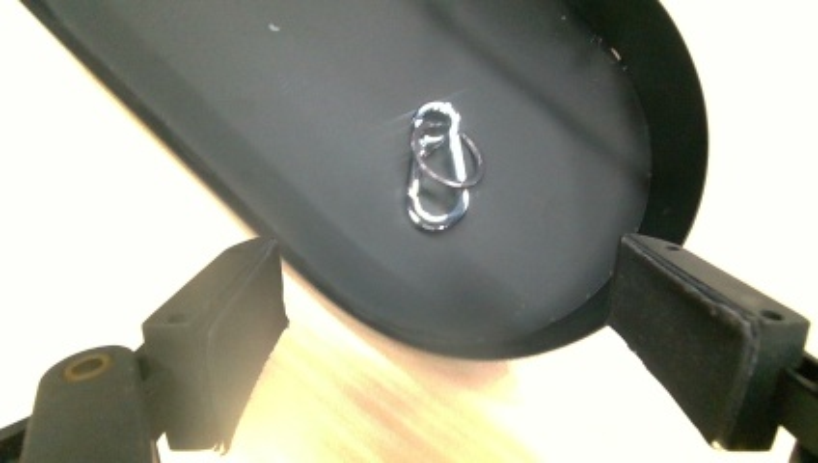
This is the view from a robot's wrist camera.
Planning a pinch grasp on the shiny silver snap hook: how wide is it? Roughly is fine.
3 centimetres.
Tell me the actual length of the shiny silver snap hook. Roughly is fine.
5 centimetres.
If I'm looking through this camera, how far away is the shiny silver snap hook? Roughly is fine.
16 centimetres.
